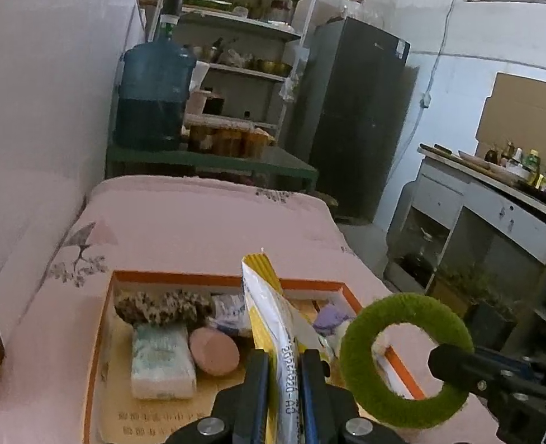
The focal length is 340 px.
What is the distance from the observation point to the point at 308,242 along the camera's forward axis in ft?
2.122

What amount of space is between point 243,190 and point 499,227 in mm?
1028

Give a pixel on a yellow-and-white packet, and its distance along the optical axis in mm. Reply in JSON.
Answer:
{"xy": [274, 322], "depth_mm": 114}

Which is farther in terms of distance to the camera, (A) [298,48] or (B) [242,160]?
(A) [298,48]

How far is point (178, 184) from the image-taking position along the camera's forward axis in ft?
2.476

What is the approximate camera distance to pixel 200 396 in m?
0.263

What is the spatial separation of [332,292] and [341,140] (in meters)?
2.046

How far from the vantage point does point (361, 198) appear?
260.8 centimetres

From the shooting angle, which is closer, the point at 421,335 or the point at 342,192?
the point at 421,335

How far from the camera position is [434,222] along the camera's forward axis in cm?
161.5

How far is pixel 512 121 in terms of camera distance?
5.105 feet

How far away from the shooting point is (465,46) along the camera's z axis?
186.9 cm

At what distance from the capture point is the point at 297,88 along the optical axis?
240.5cm

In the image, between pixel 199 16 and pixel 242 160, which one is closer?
pixel 242 160

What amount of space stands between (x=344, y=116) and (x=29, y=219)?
7.228ft

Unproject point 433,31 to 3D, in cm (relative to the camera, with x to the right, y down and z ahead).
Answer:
(118.6, -150.9, 212.4)

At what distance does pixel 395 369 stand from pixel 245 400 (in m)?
0.293

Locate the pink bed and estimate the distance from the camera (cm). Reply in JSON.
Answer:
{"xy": [190, 227], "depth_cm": 59.3}

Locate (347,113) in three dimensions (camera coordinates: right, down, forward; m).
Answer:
(0.503, -0.765, 2.266)
